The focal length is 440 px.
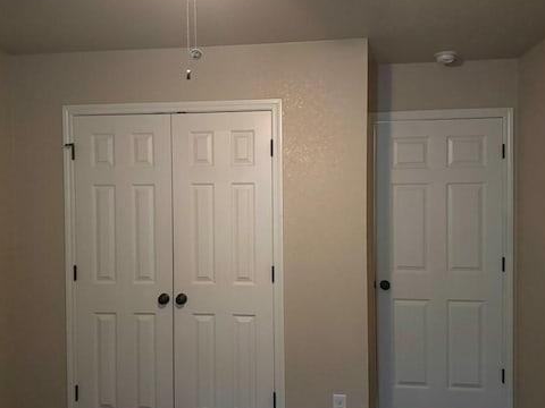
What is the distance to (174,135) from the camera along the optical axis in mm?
2649

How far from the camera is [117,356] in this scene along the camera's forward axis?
2.69 metres

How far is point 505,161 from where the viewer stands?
2.98 meters

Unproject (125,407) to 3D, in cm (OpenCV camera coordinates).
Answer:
(-92, 128, 268)

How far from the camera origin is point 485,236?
3014 millimetres

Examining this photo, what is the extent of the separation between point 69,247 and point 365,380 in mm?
1963

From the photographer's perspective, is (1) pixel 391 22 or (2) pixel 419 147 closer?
(1) pixel 391 22

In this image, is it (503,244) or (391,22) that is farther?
(503,244)

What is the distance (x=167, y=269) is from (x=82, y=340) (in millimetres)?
716

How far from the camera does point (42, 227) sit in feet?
8.87

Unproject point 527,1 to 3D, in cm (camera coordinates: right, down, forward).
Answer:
(117, -93, 207)

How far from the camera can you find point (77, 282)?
2.69 meters

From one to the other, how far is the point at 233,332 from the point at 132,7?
187 centimetres

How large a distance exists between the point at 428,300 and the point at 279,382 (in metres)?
1.19

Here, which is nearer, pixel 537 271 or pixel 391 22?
pixel 391 22

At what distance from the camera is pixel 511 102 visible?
299cm

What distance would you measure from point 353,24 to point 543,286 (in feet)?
6.12

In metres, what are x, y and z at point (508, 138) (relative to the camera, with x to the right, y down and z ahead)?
(1.56, -0.43, 2.98)

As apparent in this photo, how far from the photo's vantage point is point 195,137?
2644 mm

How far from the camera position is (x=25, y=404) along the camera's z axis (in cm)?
270

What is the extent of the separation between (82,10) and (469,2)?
5.98 ft
